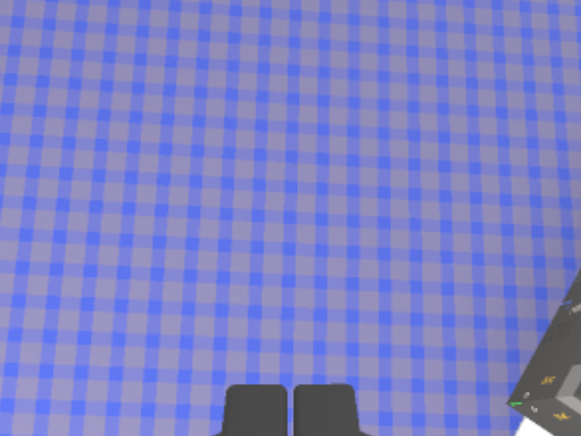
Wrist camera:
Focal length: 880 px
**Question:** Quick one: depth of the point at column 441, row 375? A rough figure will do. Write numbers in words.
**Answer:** Three hundred forty-seven millimetres.

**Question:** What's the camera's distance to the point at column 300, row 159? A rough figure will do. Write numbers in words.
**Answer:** Three hundred sixty-one millimetres.

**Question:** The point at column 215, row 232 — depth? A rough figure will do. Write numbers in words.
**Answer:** Three hundred forty-nine millimetres.

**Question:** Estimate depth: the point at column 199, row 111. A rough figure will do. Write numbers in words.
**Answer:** Three hundred sixty-one millimetres.

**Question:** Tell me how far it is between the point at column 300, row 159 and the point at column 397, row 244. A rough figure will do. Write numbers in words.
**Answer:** Fifty-two millimetres.

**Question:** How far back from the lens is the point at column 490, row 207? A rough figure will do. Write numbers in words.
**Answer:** Three hundred sixty-seven millimetres.

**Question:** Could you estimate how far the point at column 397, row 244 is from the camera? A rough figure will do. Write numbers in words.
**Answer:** Three hundred fifty-eight millimetres.

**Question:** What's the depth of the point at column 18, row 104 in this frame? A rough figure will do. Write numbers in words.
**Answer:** Three hundred fifty-two millimetres.

